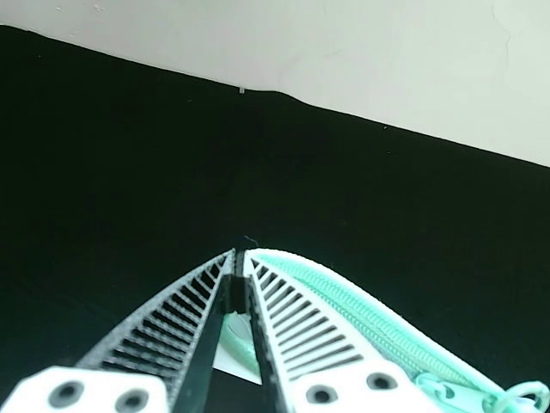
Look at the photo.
[request] What depth does the camera see the white wall at pixel x=387, y=51 at?
[reply] 267 millimetres
[request] Measure the straight-line distance from the white wall at pixel x=387, y=51 to point x=186, y=360.
[reply] 247 millimetres
[request] As seen in the photo, which lies farther from the camera: point x=343, y=151 or point x=159, y=365?
[reply] point x=343, y=151
[request] Compare the depth of point x=381, y=39 and point x=186, y=360; which is closer to the camera?
[reply] point x=186, y=360
[request] Of point x=290, y=361 and point x=173, y=80, which sits deeper in the scene?
[reply] point x=173, y=80
[request] What's the depth to point x=381, y=155?
[reply] 269 millimetres
[request] How far are point x=381, y=155 and point x=173, y=80 from each other?
[reply] 154 millimetres
